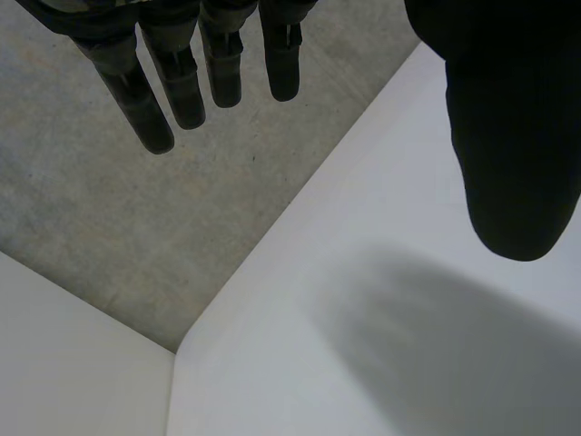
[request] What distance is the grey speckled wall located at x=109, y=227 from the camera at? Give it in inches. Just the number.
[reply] 22.7
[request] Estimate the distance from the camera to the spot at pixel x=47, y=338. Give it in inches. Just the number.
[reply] 18.5
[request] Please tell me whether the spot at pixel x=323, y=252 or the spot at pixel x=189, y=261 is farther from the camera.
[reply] spot at pixel x=189, y=261
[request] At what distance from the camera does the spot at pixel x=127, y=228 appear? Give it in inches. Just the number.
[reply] 23.0
